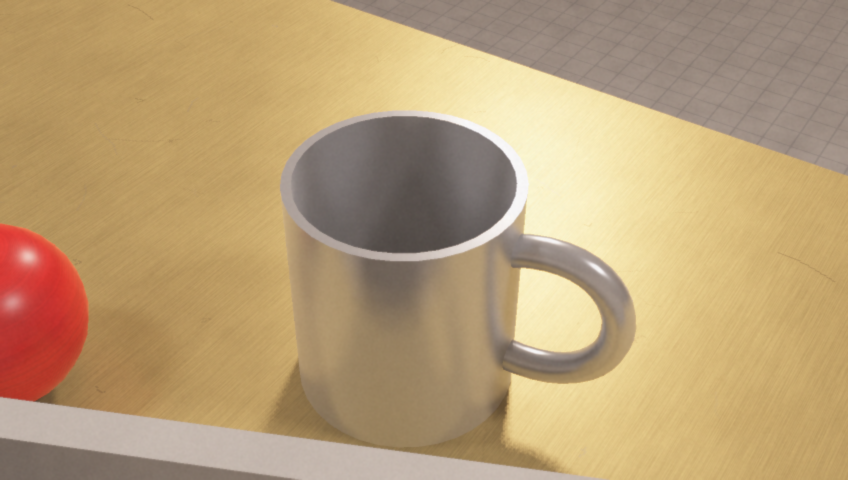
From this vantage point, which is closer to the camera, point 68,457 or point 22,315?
point 68,457

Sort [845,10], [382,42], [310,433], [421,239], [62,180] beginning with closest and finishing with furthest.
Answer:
[310,433]
[421,239]
[62,180]
[382,42]
[845,10]

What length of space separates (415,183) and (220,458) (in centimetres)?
13.8

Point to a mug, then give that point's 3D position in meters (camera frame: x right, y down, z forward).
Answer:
(431, 310), at (0.002, 0.019, 0.281)

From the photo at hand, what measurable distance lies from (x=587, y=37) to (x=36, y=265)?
1816mm

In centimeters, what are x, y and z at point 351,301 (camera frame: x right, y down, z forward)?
(-2.0, 1.7, 28.1)

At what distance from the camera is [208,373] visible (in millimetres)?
340

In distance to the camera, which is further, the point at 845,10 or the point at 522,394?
the point at 845,10

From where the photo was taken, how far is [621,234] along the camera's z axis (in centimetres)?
39.5

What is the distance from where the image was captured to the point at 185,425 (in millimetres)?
229

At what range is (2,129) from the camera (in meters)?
0.447

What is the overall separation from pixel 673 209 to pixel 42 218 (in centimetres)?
24.7

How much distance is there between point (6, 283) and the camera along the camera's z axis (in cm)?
29.8

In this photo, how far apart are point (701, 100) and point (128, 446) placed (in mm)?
1749

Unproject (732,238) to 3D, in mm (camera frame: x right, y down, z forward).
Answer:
(118, -1, 394)

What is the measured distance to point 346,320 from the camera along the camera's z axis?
28.7 centimetres

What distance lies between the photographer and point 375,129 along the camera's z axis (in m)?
0.321

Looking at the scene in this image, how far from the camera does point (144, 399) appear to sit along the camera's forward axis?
13.06 inches
